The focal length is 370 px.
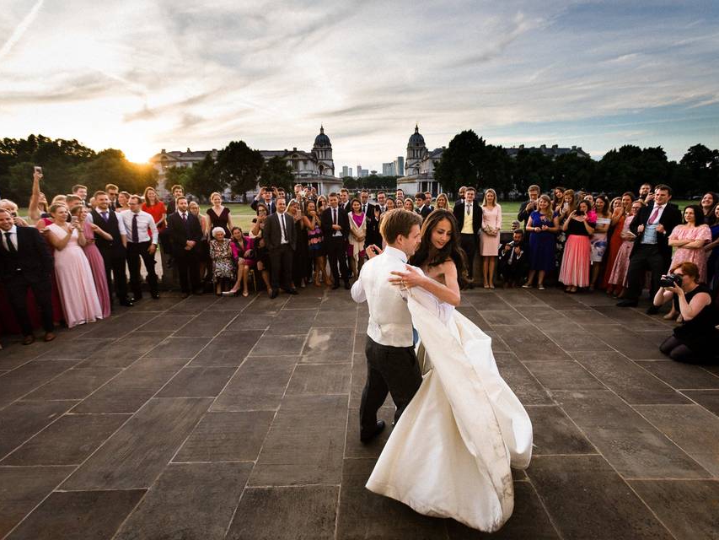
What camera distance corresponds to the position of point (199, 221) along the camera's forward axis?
7.92 meters

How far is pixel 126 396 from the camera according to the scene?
4.00m

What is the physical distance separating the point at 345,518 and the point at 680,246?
6.76m

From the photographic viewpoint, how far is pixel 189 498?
102 inches

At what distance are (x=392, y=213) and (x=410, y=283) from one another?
0.53m

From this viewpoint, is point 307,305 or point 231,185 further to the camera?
point 231,185

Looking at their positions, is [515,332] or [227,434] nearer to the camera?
[227,434]

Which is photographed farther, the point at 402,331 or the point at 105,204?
the point at 105,204

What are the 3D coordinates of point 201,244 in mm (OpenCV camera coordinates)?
(-3305, -540, 7984)

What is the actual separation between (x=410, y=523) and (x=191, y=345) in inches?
161

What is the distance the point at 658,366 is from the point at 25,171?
76813 mm

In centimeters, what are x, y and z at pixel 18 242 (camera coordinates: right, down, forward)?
(-481, -39, 546)

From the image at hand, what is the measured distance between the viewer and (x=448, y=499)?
2.12 m

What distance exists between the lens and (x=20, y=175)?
57280mm

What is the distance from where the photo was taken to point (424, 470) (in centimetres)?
220

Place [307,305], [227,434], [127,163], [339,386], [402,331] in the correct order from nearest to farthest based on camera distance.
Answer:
[402,331] < [227,434] < [339,386] < [307,305] < [127,163]

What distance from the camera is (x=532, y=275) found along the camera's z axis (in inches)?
322

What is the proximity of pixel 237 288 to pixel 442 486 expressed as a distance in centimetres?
679

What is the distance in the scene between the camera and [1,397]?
13.3ft

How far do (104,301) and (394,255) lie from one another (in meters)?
6.45

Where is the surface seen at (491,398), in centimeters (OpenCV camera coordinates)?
(90, 87, 249)

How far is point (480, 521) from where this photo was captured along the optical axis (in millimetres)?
2048

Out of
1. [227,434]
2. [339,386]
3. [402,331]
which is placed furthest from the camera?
[339,386]
